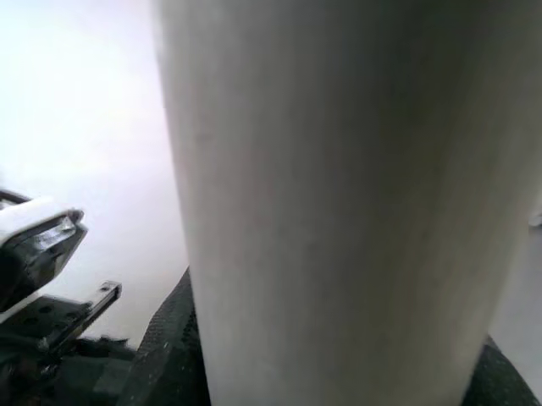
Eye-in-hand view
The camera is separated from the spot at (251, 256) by 0.056 m.
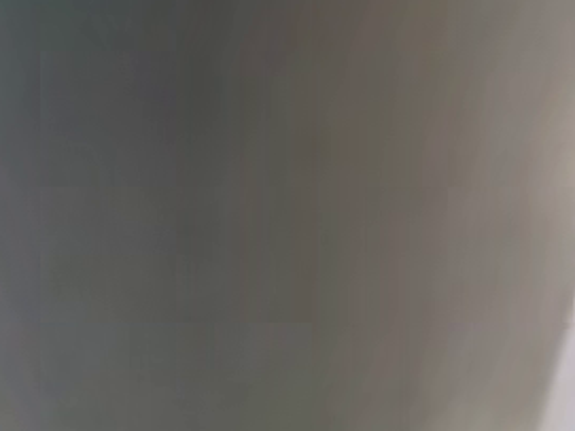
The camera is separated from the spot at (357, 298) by 0.050 m.
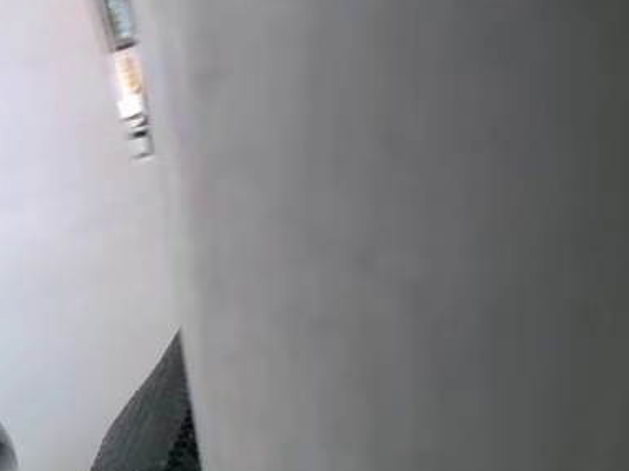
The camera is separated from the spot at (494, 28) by 0.045 m.
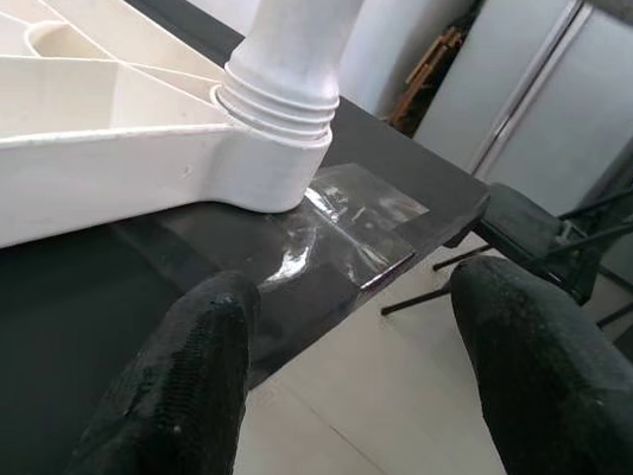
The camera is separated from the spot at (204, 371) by 0.069 m.
